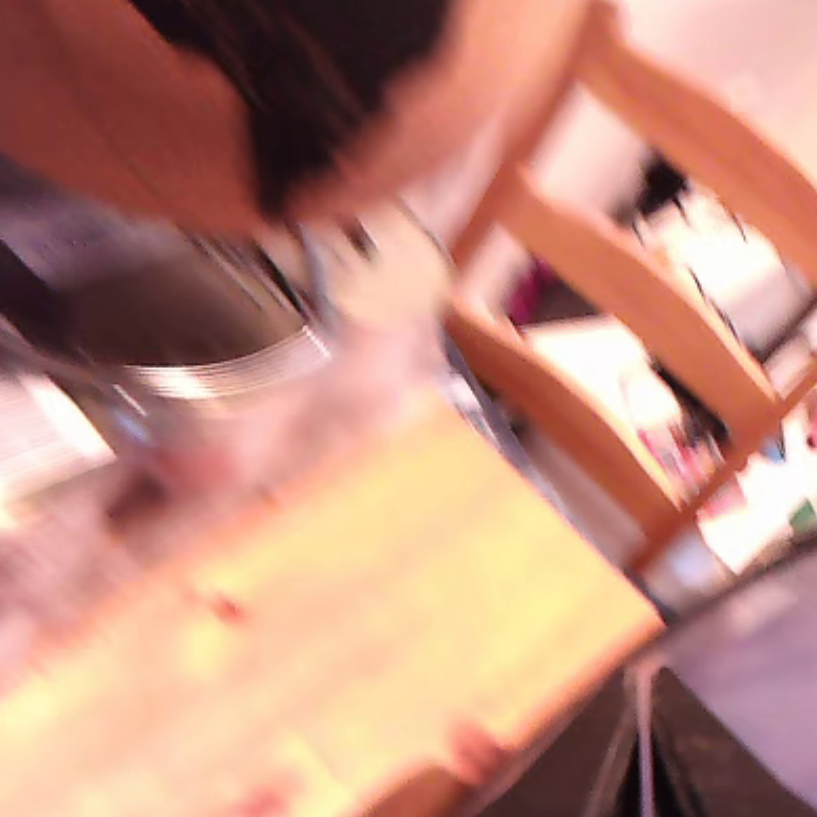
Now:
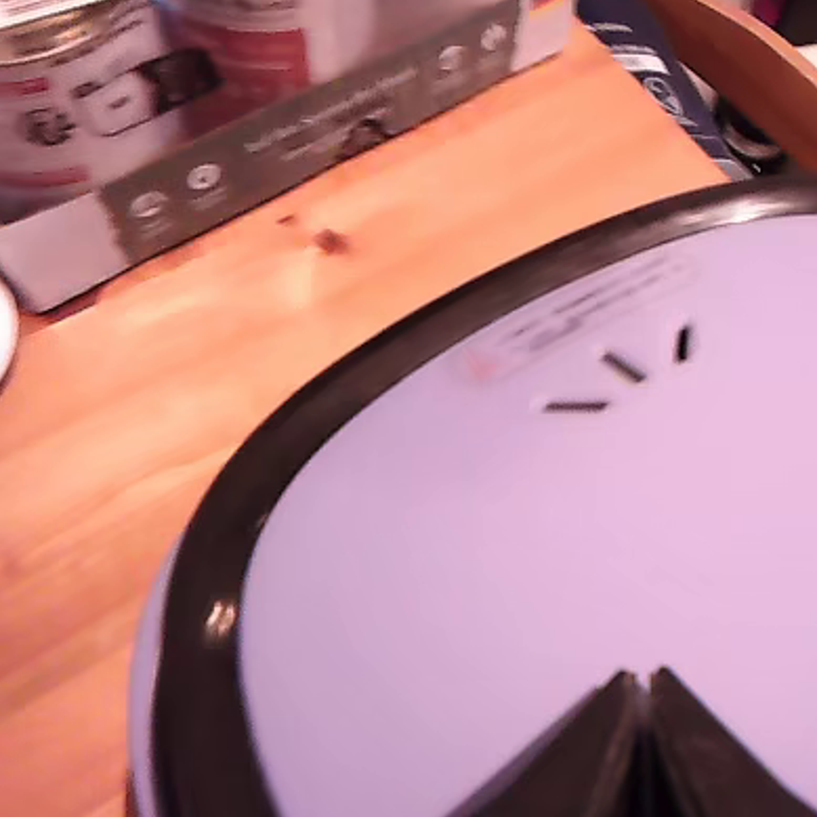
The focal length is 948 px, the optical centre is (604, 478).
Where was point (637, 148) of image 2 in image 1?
[489, 498]
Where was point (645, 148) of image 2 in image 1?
[492, 496]
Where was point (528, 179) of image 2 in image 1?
[402, 534]
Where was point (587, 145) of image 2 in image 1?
[448, 499]
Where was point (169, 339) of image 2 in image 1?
[77, 732]
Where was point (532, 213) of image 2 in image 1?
[410, 566]
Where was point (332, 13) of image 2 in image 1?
[262, 424]
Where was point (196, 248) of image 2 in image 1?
[97, 631]
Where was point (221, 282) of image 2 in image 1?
[126, 664]
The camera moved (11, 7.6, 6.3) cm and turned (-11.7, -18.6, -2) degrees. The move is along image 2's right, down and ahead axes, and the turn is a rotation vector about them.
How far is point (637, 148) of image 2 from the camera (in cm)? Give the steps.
In image 1: (489, 498)
Lens distortion: small
With the camera's turn undone = (489, 498) rotated by (11.7, 18.6, 2) degrees = (805, 301)
Disparity in x = 805 - 637 = 168 px
Pixels from centre = 805 - 604 = 201 px
Depth = (focal length × move right - pixels from centre × move ahead) / disparity = (948 × 11 - 201 × 6.3) / 168 = (10428 - 1266.3) / 168 = 9161.7 / 168 = 54.5 cm
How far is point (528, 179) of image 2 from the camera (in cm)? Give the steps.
In image 1: (402, 534)
Lens distortion: small
With the camera's turn undone = (402, 534) rotated by (11.7, 18.6, 2) degrees = (715, 337)
Disparity in x = 715 - 528 = 187 px
Pixels from centre = 715 - 604 = 111 px
Depth = (focal length × move right - pixels from centre × move ahead) / disparity = (948 × 11 - 111 × 6.3) / 187 = (10428 - 699.3) / 187 = 9728.7 / 187 = 52.0 cm
